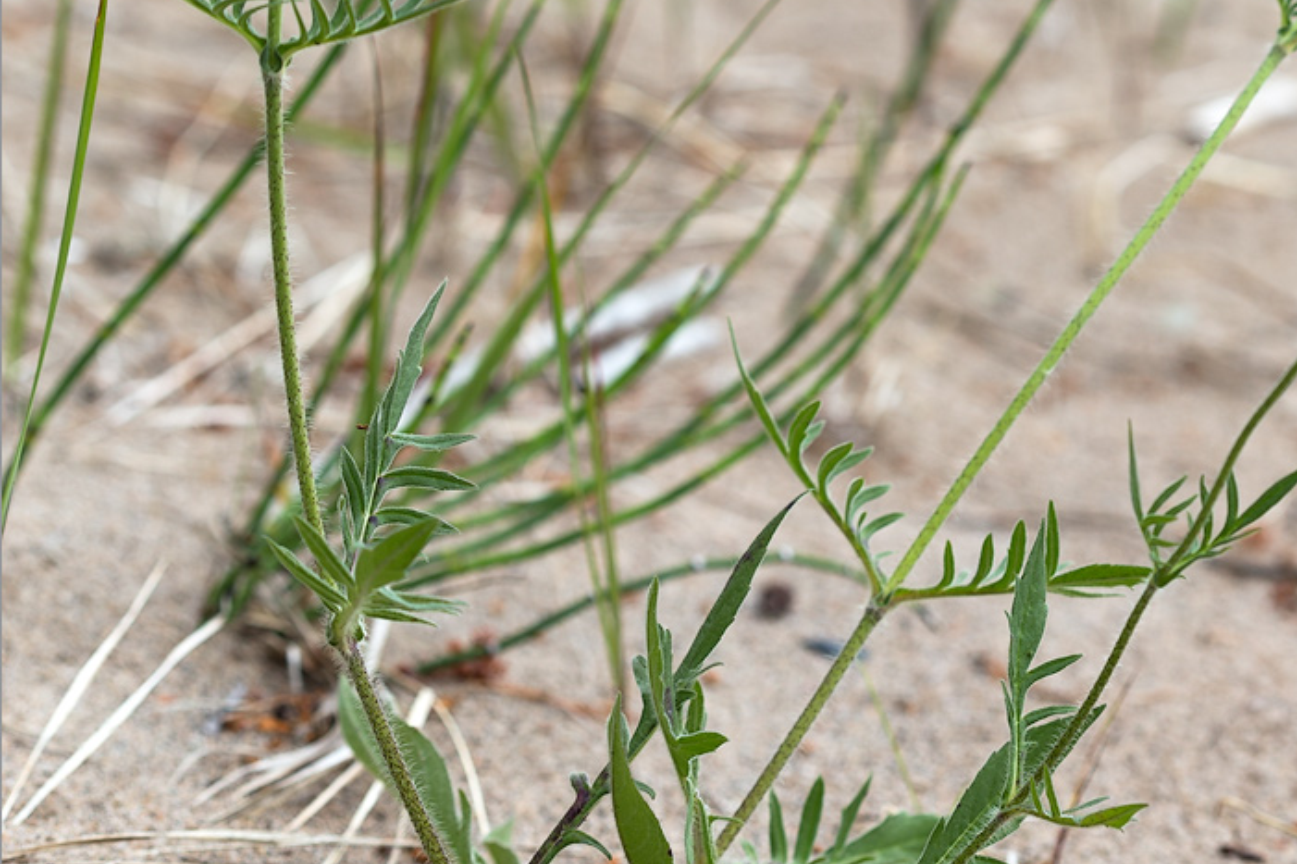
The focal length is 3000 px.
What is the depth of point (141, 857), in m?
0.543
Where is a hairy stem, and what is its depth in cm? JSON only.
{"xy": [444, 857], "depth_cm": 48.3}
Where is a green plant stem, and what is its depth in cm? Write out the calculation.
Pixel: (1087, 313)
Endpoints: (887, 591), (1283, 49)
Apparent span = √((1283 - 887)² + (591 - 49)²) = 671 px
Real span ≈ 10.6 cm
Depth = focal length · real span / apparent span = 3000 · 10.6 / 671 = 47.4 cm
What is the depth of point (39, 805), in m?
0.555
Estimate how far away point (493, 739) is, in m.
0.609
